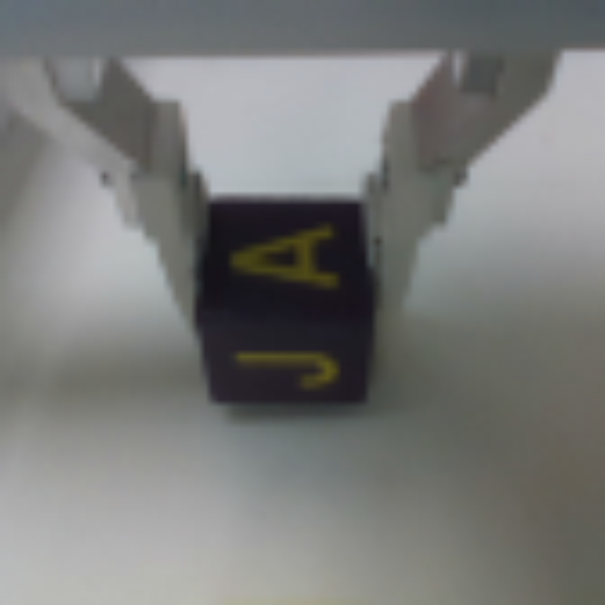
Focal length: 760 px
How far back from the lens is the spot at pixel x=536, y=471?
approximately 6.4 in
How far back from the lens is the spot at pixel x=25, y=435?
approximately 7.2 in
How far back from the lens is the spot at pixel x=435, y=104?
approximately 5.5 in
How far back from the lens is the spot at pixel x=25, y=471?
approximately 6.9 in
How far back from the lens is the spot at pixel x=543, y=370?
approximately 7.0 in
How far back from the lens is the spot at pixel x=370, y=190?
approximately 6.6 in
